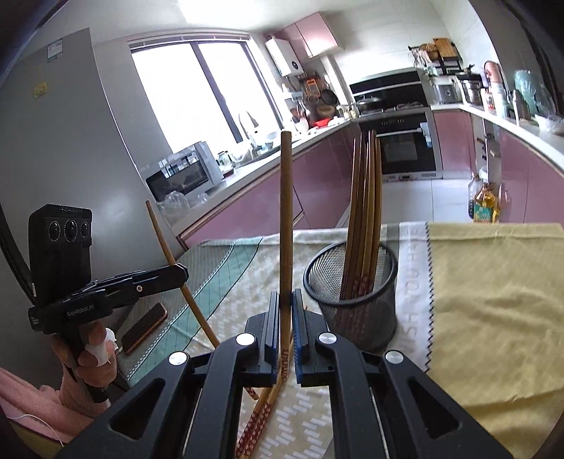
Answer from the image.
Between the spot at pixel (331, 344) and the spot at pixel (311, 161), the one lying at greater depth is the spot at pixel (311, 161).
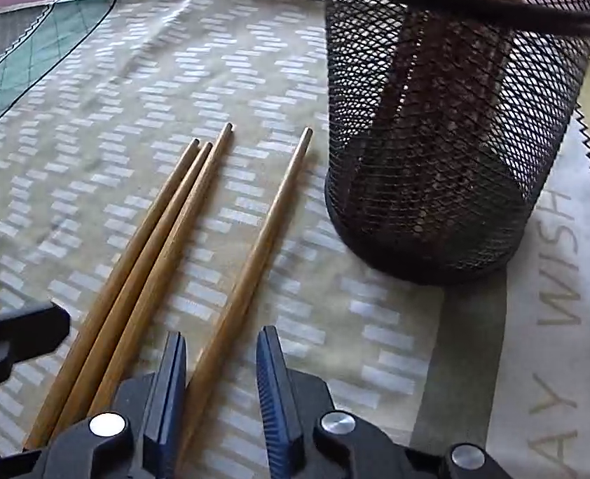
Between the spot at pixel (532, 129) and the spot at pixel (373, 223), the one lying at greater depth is the spot at pixel (373, 223).
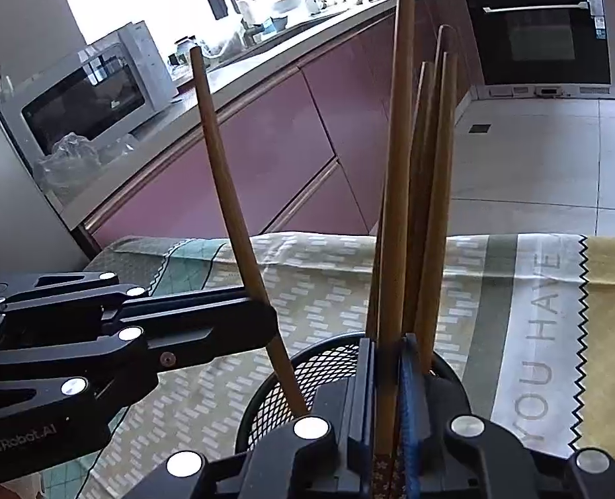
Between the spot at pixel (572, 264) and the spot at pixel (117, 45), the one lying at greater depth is the spot at pixel (117, 45).
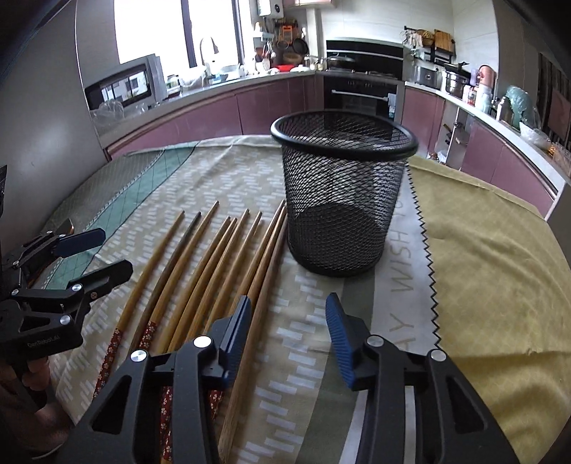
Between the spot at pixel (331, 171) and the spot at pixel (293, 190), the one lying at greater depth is the spot at pixel (293, 190).
